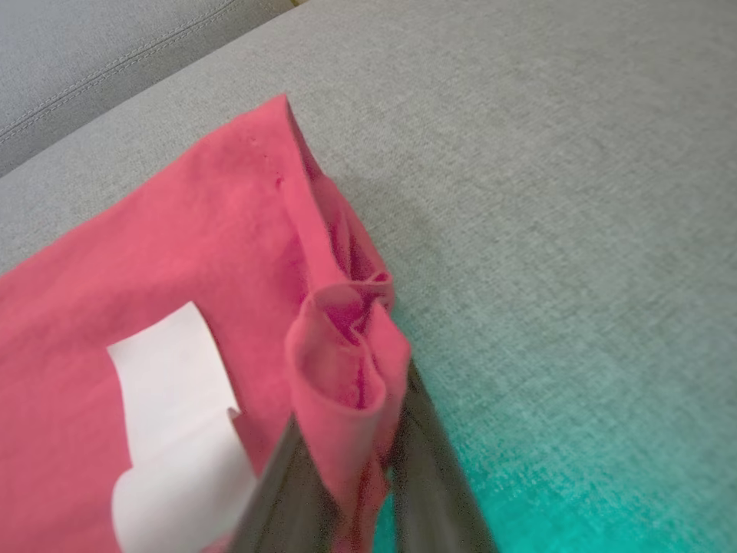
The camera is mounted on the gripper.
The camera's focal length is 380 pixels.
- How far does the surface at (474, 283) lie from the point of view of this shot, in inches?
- 4.2 in.
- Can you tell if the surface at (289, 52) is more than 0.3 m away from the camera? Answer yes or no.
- No.
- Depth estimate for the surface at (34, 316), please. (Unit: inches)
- 4.3 in.
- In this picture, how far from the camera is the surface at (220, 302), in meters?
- 0.105 m.
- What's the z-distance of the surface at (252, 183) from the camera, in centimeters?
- 11.4 cm.
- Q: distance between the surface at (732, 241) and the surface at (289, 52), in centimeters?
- 20.7 cm.
